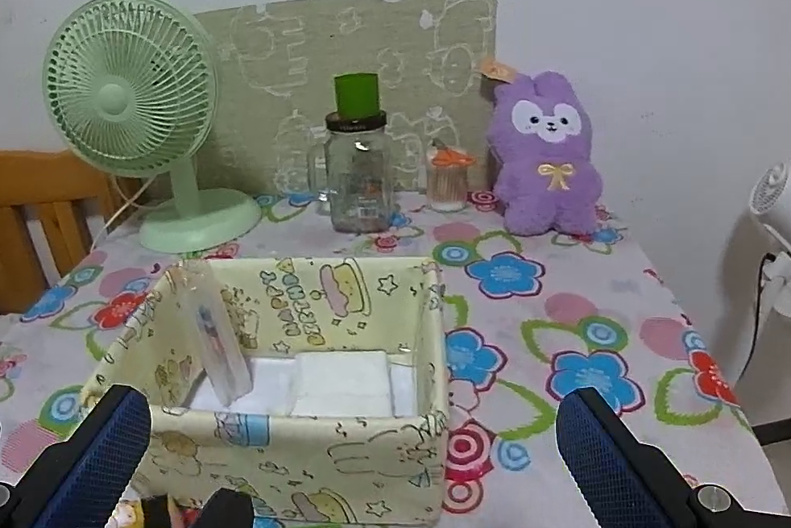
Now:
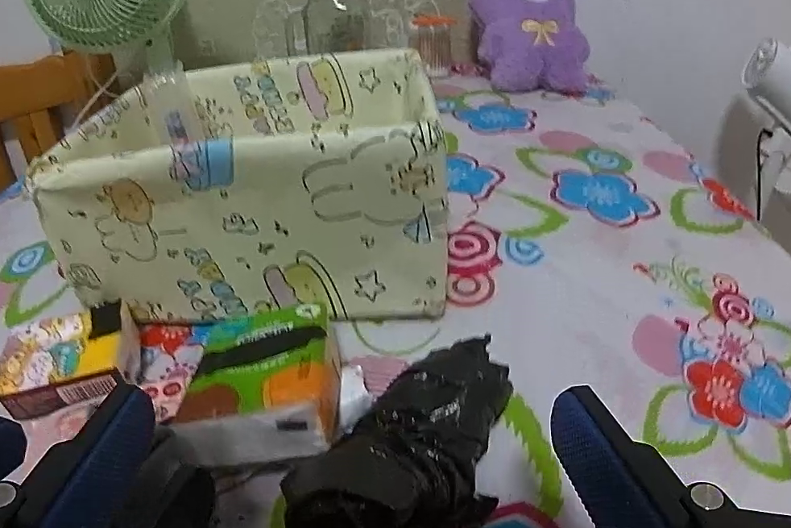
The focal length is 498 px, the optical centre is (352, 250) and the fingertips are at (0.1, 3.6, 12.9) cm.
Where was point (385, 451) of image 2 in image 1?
out of view
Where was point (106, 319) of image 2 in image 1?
[158, 516]
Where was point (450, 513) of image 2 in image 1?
out of view
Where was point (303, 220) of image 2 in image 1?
[326, 472]
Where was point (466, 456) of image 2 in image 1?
out of view
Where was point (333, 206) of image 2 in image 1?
[351, 467]
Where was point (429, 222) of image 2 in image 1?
[430, 476]
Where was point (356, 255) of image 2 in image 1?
[368, 492]
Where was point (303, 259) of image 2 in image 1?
[325, 491]
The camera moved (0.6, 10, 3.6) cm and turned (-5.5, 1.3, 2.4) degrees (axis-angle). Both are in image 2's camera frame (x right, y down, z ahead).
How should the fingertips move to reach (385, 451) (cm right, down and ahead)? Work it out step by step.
Same point in image 1: out of view, so can't triangulate
Depth ≈ 12.7 cm
Right of the camera ≈ 0.9 cm
Down from the camera ≈ 5.4 cm
From the fingertips = (right, down, depth) - fingertips = (0.9, 5.4, 12.7) - (0.1, 3.6, 12.9) = (0.8, 1.8, -0.2) cm
Would closing now pinch that exact spot? maybe
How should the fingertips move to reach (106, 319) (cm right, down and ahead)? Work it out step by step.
Same point in image 1: (158, 516)
Lens distortion: too large to triangulate
Depth ≈ 21.7 cm
Right of the camera ≈ -11.8 cm
Down from the camera ≈ 3.3 cm
From the fingertips = (right, down, depth) - fingertips = (-11.8, 3.3, 21.7) - (0.1, 3.6, 12.9) = (-11.9, -0.3, 8.8) cm
Would closing now pinch that exact spot? no
